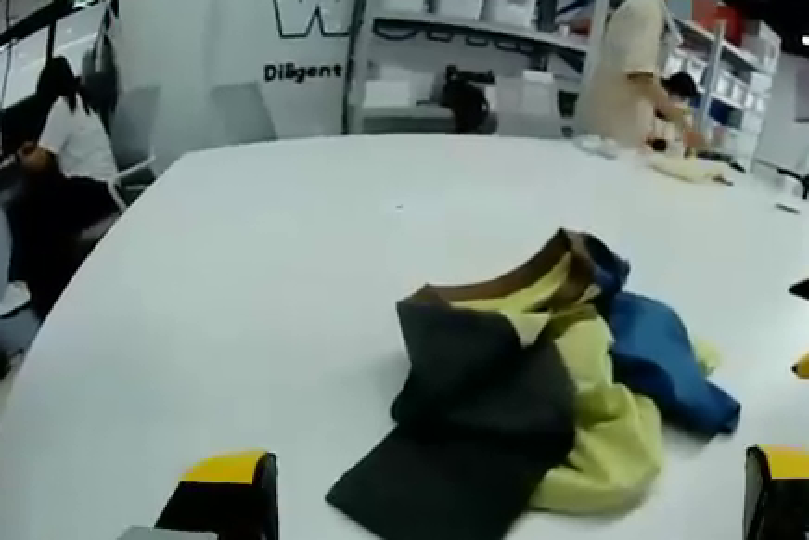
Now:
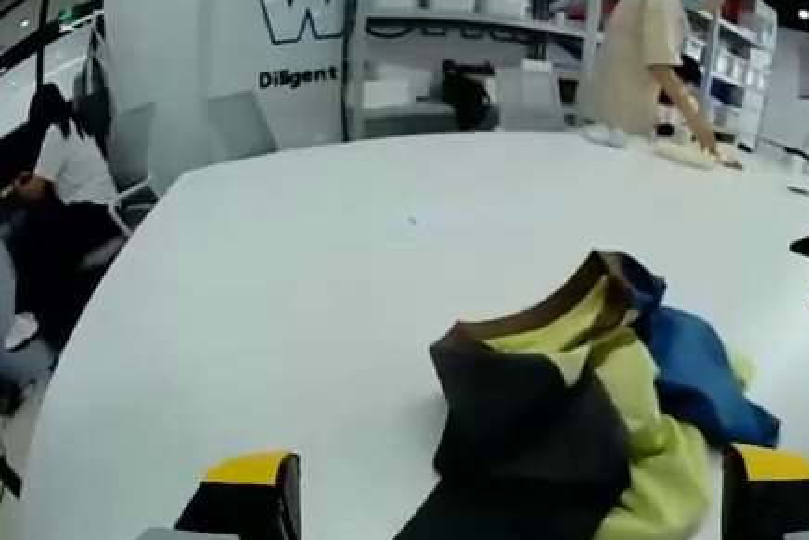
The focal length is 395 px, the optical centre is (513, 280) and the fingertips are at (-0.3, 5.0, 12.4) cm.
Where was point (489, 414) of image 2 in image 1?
[446, 366]
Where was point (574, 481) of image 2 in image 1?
[521, 432]
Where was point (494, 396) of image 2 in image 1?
[452, 349]
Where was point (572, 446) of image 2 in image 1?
[522, 400]
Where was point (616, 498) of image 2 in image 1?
[563, 456]
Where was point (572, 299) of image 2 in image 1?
[537, 273]
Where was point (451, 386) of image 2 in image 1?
[413, 340]
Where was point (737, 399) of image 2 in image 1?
[697, 380]
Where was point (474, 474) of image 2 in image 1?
[427, 421]
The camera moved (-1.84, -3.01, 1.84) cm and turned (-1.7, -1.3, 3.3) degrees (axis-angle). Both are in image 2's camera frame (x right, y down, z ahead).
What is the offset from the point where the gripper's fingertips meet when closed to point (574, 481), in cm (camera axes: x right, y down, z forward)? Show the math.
Same point in image 1: (521, 432)
Lens distortion: too large to triangulate
Depth by eye ≈ 18.4 cm
Right of the camera ≈ 3.2 cm
Down from the camera ≈ 10.4 cm
From the fingertips = (right, down, depth) - fingertips = (3.2, 10.4, 18.4) - (-0.3, 5.0, 12.4) = (3.5, 5.4, 6.0) cm
Would the fingertips close on that exact spot? no
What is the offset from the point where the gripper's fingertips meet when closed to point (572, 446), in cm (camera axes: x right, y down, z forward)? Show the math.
Same point in image 1: (522, 400)
Lens distortion: too large to triangulate
Depth by eye ≈ 20.2 cm
Right of the camera ≈ 3.2 cm
Down from the camera ≈ 9.1 cm
From the fingertips = (right, down, depth) - fingertips = (3.2, 9.1, 20.2) - (-0.3, 5.0, 12.4) = (3.5, 4.1, 7.8) cm
Would the fingertips close on that exact spot? no
